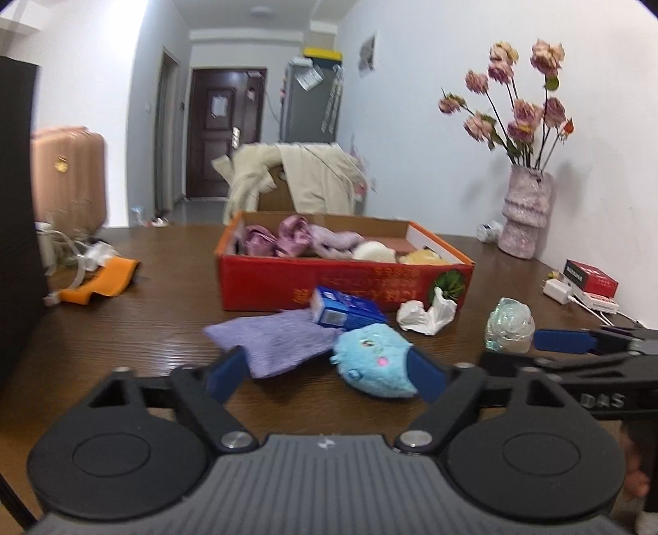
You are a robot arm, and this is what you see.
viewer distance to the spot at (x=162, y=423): 6 centimetres
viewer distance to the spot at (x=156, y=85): 244 centimetres
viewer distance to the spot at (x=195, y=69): 349 centimetres
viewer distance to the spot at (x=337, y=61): 258 centimetres
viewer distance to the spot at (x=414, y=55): 128 centimetres
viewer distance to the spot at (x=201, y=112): 381 centimetres
